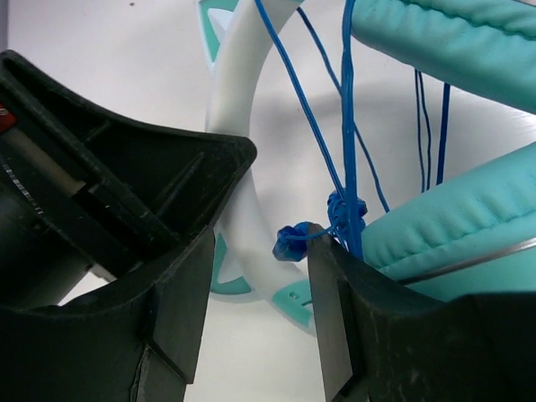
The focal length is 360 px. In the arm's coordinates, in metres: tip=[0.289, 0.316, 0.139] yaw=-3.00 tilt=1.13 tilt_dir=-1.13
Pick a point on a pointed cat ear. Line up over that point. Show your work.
Pointed cat ear: pixel (218, 4)
Spot straight below the gripper: (352, 239)
Gap right in the image ≈ -0.020 m
Gap up in the image ≈ 0.114 m
Image right, in the arm's axes = (cos(yaw), sin(yaw)) = (cos(-3.00), sin(-3.00)) = (-0.990, -0.141)
Image up, in the arm's axes = (-sin(yaw), cos(yaw)) = (0.141, -0.990)
Move = gap right · image right + gap up · image up = -0.020 · (-0.990, -0.141) + 0.114 · (0.141, -0.990) = (0.036, -0.110) m
Target = tip + move = (0.289, 0.316) + (0.036, -0.110) = (0.325, 0.206) m
Length of the move = √(0.036² + (-0.110)²) = 0.116 m
Lined up to begin with (within 0.02 m)? 0.116 ≥ 0.02, so no
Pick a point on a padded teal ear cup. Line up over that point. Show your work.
Padded teal ear cup: pixel (487, 44)
Spot straight below the gripper: (352, 239)
Gap right in the image ≈ 0.089 m
Gap up in the image ≈ 0.040 m
Image right, in the arm's axes = (cos(yaw), sin(yaw)) = (cos(-3.00), sin(-3.00)) = (-0.990, -0.141)
Image up, in the arm's axes = (-sin(yaw), cos(yaw)) = (0.141, -0.990)
Move = gap right · image right + gap up · image up = 0.089 · (-0.990, -0.141) + 0.040 · (0.141, -0.990) = (-0.082, -0.052) m
Target = tip + move = (0.289, 0.316) + (-0.082, -0.052) = (0.207, 0.264) m
Length of the move = √((-0.082)² + (-0.052)²) = 0.097 m
Lined up to begin with (within 0.02 m)? 0.097 ≥ 0.02, so no
